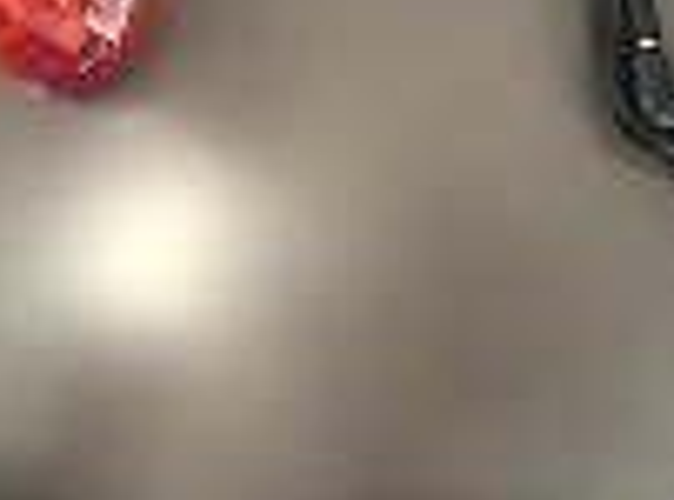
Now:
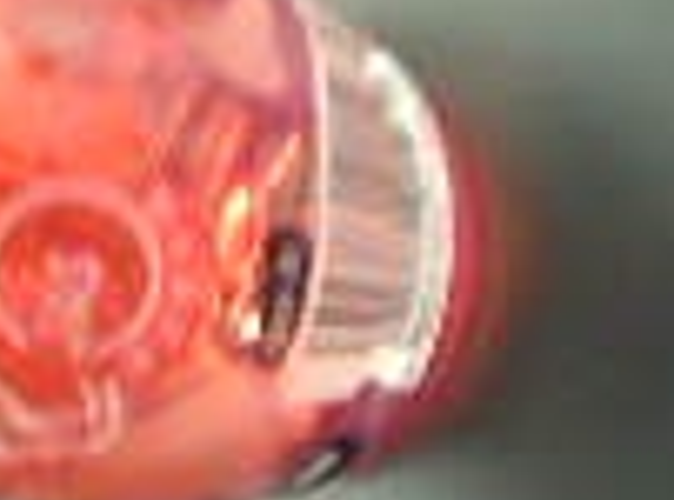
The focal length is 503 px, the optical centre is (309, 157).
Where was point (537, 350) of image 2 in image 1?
[169, 43]
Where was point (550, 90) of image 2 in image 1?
out of view
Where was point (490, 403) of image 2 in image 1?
[155, 61]
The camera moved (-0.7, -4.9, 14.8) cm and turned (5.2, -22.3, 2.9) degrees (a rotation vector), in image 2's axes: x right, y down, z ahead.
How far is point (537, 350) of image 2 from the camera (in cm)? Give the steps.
Same point in image 1: (169, 43)
Lens distortion: too large to triangulate
Estimated depth ≈ 5.5 cm
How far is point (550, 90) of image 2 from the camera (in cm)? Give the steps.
Same point in image 1: out of view, so can't triangulate
Estimated depth ≈ 6.0 cm
